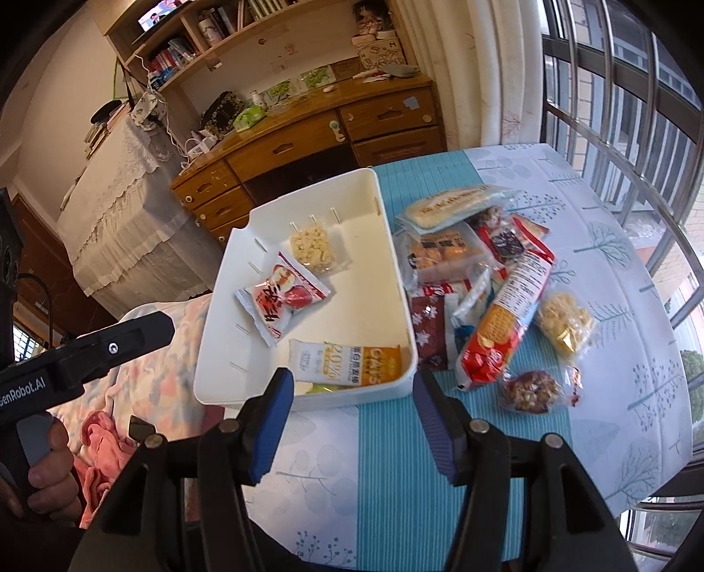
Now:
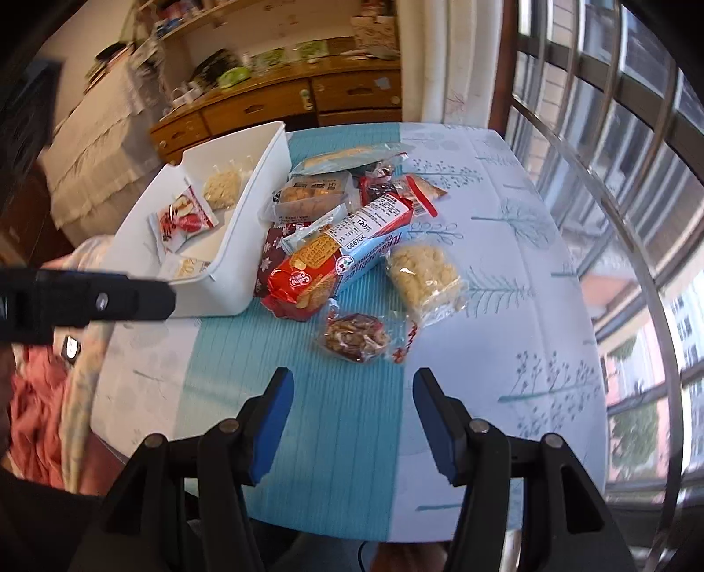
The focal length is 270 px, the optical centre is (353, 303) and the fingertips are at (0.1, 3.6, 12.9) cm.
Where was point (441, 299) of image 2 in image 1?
[586, 341]
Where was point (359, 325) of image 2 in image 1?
[539, 383]
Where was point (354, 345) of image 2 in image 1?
[540, 401]
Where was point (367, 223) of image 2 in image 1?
[528, 288]
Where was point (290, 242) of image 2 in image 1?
[459, 317]
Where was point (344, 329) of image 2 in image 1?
[529, 390]
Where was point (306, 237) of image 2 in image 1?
[472, 309]
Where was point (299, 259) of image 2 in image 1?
[486, 337]
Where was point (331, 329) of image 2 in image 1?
[519, 392]
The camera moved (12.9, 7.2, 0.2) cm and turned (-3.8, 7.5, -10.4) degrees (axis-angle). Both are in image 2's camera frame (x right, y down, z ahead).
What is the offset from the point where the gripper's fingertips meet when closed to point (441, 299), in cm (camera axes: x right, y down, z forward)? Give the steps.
Same point in image 1: (586, 341)
Lens distortion: too large to triangulate
Estimated depth: about 23.4 cm
Right of the camera: about 8.0 cm
Down from the camera: about -0.3 cm
Offset = (right, down, depth) - fingertips = (8.0, -0.3, 23.4) - (0.1, 3.6, 12.9) = (7.9, -3.9, 10.5) cm
Would closing now pinch that exact spot? no
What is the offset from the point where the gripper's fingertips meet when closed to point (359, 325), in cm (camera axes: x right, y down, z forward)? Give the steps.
Same point in image 1: (539, 383)
Lens distortion: too large to triangulate
Estimated depth: about 22.7 cm
Right of the camera = (x - centre x) * depth / focal length = (359 - 353) * 22.7 / 270 = 0.5 cm
Down from the camera = (y - centre y) * depth / focal length = (325 - 303) * 22.7 / 270 = 1.8 cm
Offset = (right, down, depth) - fingertips = (0.5, 1.8, 22.7) - (0.1, 3.6, 12.9) = (0.4, -1.8, 9.8) cm
Would closing now pinch that exact spot? no
